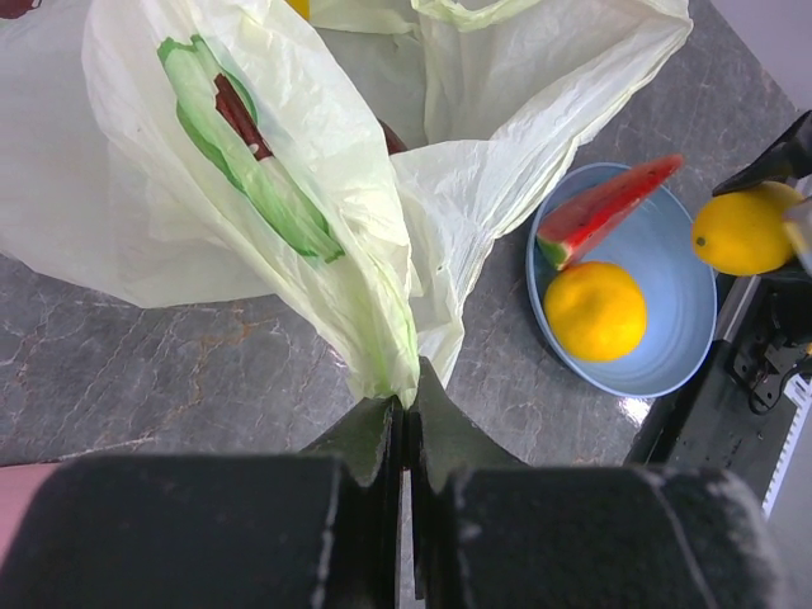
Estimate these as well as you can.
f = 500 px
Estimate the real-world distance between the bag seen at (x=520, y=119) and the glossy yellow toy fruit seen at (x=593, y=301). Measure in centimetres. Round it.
Roughly 19 cm in a straight line.
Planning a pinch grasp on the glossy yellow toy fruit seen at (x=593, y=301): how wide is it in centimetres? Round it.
Somewhere near 7 cm.
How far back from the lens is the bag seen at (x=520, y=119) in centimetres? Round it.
It's roughly 20 cm from the lens.
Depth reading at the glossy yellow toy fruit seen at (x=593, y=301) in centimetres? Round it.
About 35 cm from the camera.
